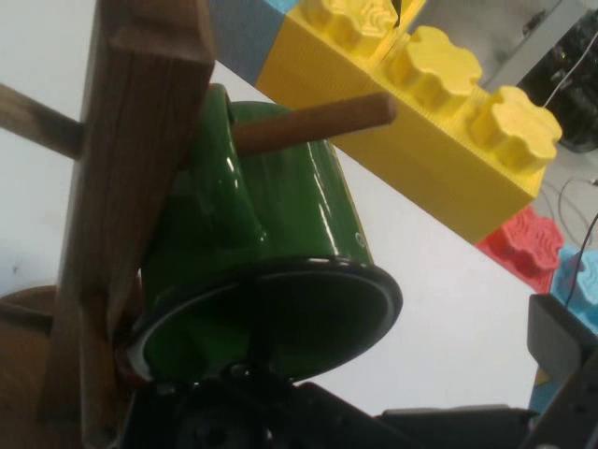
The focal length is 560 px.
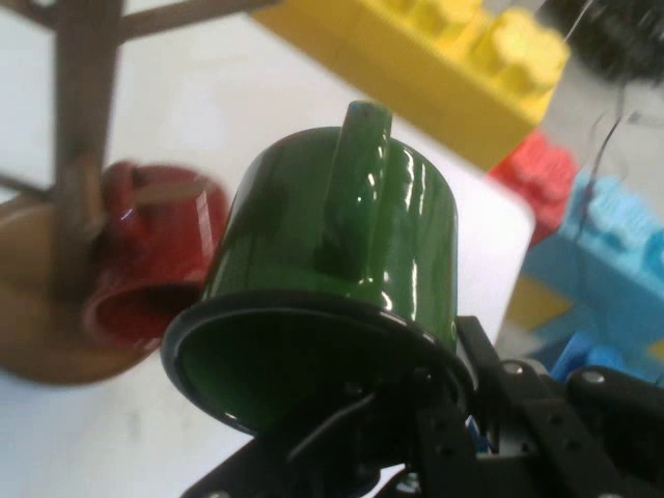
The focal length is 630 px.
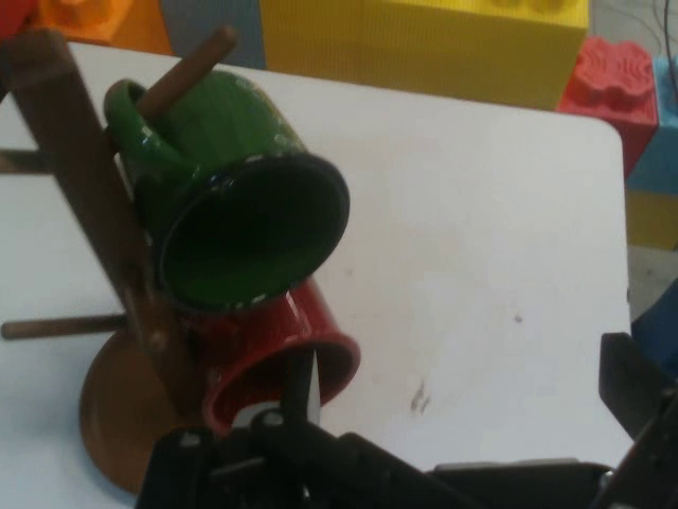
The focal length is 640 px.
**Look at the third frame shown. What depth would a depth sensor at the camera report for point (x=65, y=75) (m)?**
0.203 metres

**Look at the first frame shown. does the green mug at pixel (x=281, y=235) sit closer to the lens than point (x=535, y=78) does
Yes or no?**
yes

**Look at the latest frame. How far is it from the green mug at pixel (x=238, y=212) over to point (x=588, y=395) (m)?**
0.303 metres

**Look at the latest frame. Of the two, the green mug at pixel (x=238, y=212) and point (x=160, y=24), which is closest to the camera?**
the green mug at pixel (x=238, y=212)

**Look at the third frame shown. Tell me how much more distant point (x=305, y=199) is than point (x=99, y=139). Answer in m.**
0.071 metres

